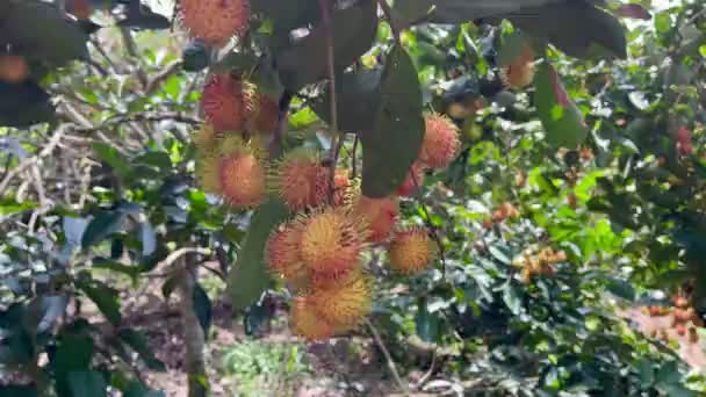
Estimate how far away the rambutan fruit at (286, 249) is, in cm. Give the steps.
Edge pixels: (285, 223), (292, 285)
Physical size ≈ 5.8 cm
Size in pixels = √((292 - 285)² + (285 - 223)²) = 62 px
Focal length ≈ 680 px
Depth = focal length × physical size / size in pixels = 680 × 5.8 / 62 = 63.6 cm
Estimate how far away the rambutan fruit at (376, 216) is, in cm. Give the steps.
Edge pixels: (376, 198), (376, 243)
Physical size ≈ 4.5 cm
Size in pixels = 243 - 198 = 45 px
Depth = focal length × physical size / size in pixels = 680 × 4.5 / 45 = 68.0 cm
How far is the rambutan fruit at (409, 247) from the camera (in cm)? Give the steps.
Edge pixels: (387, 250), (437, 250)
Physical size ≈ 5.3 cm
Size in pixels = 437 - 387 = 50 px
Depth = focal length × physical size / size in pixels = 680 × 5.3 / 50 = 72.1 cm
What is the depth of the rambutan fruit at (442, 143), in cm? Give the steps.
Edge pixels: (437, 112), (437, 168)
Physical size ≈ 6.2 cm
Size in pixels = 168 - 112 = 56 px
Depth = focal length × physical size / size in pixels = 680 × 6.2 / 56 = 75.3 cm
